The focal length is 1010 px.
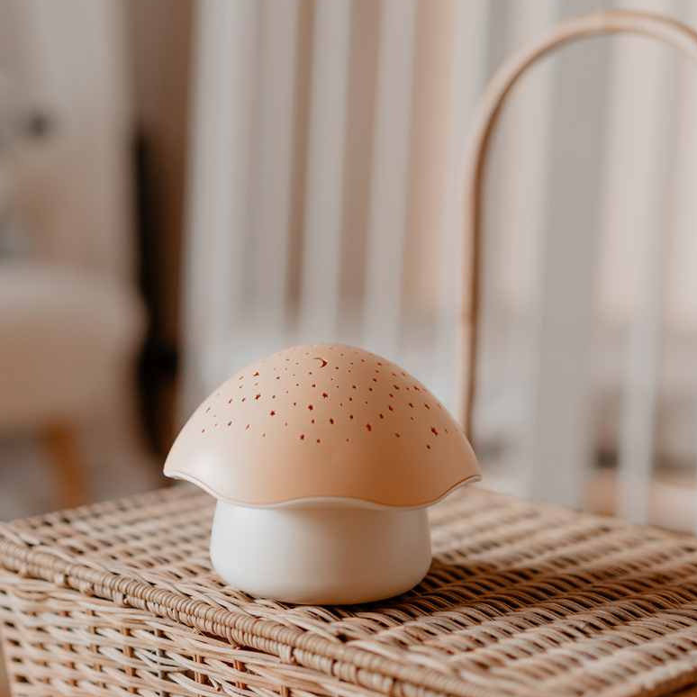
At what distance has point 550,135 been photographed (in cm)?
126

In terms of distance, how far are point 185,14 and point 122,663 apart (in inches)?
70.7

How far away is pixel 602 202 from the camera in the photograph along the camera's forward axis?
4.20ft

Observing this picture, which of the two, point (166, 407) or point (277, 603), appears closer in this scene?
point (277, 603)

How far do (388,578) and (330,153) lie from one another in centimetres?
119

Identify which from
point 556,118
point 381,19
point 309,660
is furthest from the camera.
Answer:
point 381,19

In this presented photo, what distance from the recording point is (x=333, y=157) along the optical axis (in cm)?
163

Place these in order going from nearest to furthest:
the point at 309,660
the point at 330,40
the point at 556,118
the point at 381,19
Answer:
the point at 309,660 → the point at 556,118 → the point at 330,40 → the point at 381,19

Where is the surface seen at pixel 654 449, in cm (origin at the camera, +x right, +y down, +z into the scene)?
(45, 15, 149)

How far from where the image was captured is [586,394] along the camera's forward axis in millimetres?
1285

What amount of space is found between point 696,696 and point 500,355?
1.07m

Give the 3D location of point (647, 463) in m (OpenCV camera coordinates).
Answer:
(0.39, 0.15, 1.34)

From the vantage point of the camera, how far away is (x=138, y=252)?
214cm

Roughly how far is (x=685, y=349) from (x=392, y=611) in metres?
1.11

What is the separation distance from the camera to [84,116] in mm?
1867

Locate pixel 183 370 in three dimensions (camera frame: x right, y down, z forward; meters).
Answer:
(-0.31, 0.04, 1.91)

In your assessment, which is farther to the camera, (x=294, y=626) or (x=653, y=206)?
(x=653, y=206)

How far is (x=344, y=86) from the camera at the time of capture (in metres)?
1.52

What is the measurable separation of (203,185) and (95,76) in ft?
1.39

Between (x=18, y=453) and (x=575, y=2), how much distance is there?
121 cm

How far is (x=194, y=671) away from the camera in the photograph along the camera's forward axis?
0.56 metres

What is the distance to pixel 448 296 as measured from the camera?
144 centimetres

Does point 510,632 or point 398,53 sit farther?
point 398,53
